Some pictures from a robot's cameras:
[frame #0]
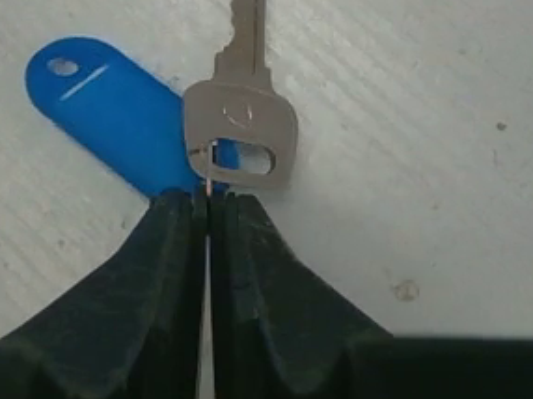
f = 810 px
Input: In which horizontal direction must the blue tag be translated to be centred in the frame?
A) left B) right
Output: B
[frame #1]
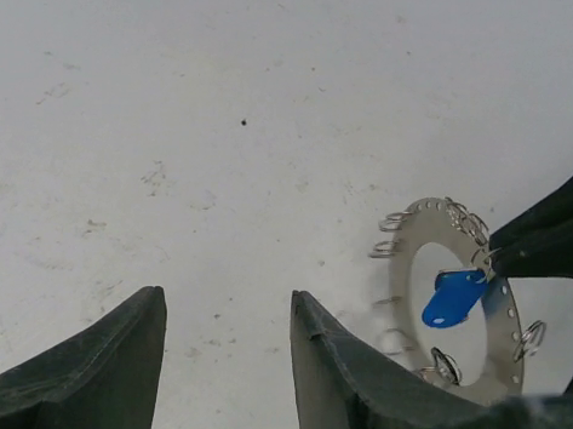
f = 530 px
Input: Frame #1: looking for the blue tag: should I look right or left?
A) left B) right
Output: B
